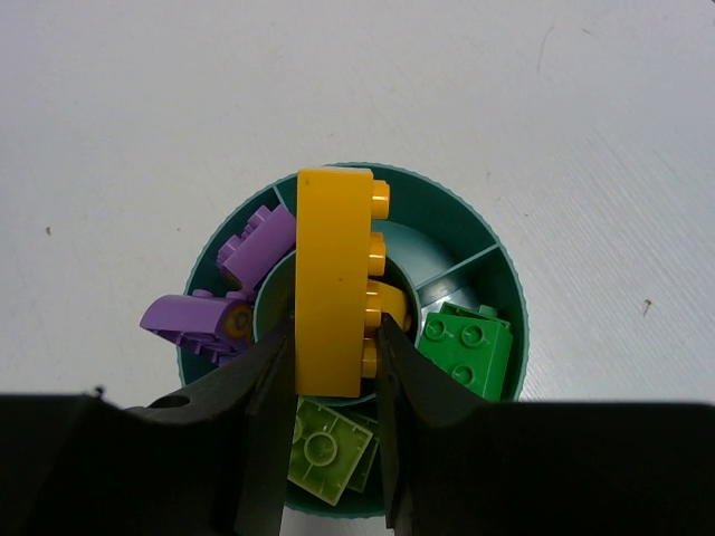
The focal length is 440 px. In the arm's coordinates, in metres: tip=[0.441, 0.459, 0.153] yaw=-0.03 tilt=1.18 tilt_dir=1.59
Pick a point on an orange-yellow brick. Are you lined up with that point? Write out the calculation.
Orange-yellow brick: pixel (330, 279)
Where the gripper would land if it went straight down: (339, 323)
Offset right in the image ~ 0.002 m
Offset up in the image ~ 0.005 m
Image right, in the arm's axes = (cos(yaw), sin(yaw)) = (cos(-0.03), sin(-0.03)) = (1.000, -0.030)
Image up, in the arm's axes = (-sin(yaw), cos(yaw)) = (0.030, 1.000)
Move = offset right * image right + offset up * image up = 0.002 * (1.000, -0.030) + 0.005 * (0.030, 1.000) = (0.002, 0.005) m
Target = tip + move = (0.441, 0.459) + (0.002, 0.005) = (0.443, 0.464) m
Length of the move = sqrt(0.002**2 + 0.005**2) = 0.005 m
Lined up (within 0.02 m)? 0.005 < 0.02, so yes
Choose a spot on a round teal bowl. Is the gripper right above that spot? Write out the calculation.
Round teal bowl: pixel (448, 223)
Where the gripper would land if it went straight down: (339, 323)
Offset right in the image ~ 0.044 m
Offset up in the image ~ 0.057 m
Image right, in the arm's axes = (cos(yaw), sin(yaw)) = (cos(-0.03), sin(-0.03)) = (1.000, -0.030)
Image up, in the arm's axes = (-sin(yaw), cos(yaw)) = (0.030, 1.000)
Move = offset right * image right + offset up * image up = 0.044 * (1.000, -0.030) + 0.057 * (0.030, 1.000) = (0.046, 0.056) m
Target = tip + move = (0.441, 0.459) + (0.046, 0.056) = (0.487, 0.515) m
Length of the move = sqrt(0.046**2 + 0.056**2) = 0.072 m
Lined up (within 0.02 m)? 0.072 >= 0.02, so no
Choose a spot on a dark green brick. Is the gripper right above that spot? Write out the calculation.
Dark green brick: pixel (469, 346)
Where the gripper would land if it went straight down: (339, 323)
Offset right in the image ~ 0.046 m
Offset up in the image ~ -0.006 m
Image right, in the arm's axes = (cos(yaw), sin(yaw)) = (cos(-0.03), sin(-0.03)) = (1.000, -0.030)
Image up, in the arm's axes = (-sin(yaw), cos(yaw)) = (0.030, 1.000)
Move = offset right * image right + offset up * image up = 0.046 * (1.000, -0.030) + (-0.006) * (0.030, 1.000) = (0.046, -0.007) m
Target = tip + move = (0.441, 0.459) + (0.046, -0.007) = (0.487, 0.452) m
Length of the move = sqrt(0.046**2 + (-0.007)**2) = 0.047 m
Lined up (within 0.02 m)? 0.047 >= 0.02, so no
